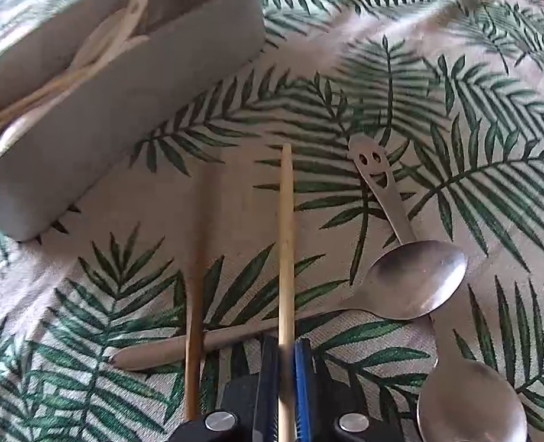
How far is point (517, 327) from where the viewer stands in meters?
0.125

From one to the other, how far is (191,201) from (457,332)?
12.8 centimetres

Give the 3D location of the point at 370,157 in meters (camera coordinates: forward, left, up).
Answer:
(0.170, -0.047, 0.031)

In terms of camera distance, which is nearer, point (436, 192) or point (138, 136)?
point (436, 192)

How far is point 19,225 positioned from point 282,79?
0.166 metres

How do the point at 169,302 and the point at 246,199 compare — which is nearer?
the point at 169,302

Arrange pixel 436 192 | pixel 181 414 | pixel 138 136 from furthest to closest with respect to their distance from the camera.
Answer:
1. pixel 138 136
2. pixel 436 192
3. pixel 181 414

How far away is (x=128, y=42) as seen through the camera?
0.207 m

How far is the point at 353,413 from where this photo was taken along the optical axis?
79 mm

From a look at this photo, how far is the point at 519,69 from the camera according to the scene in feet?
0.720

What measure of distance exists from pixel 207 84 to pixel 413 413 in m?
0.197

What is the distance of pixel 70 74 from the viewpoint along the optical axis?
8.21 inches

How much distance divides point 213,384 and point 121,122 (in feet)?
0.430

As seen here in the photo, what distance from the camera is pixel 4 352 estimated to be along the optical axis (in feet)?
0.430

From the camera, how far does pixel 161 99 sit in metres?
0.181

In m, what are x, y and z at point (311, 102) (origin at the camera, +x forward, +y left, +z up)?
(0.194, -0.022, 0.066)

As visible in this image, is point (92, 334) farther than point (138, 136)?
No

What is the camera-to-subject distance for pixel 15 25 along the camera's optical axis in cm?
33.4

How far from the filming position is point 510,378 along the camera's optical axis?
0.114 meters

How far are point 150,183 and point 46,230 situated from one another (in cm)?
6.2

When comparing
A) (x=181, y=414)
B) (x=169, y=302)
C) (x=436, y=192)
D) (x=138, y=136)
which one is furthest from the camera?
(x=138, y=136)

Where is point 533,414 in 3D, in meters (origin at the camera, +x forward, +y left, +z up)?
(0.105, -0.107, -0.076)

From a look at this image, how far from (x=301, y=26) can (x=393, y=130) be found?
119 millimetres
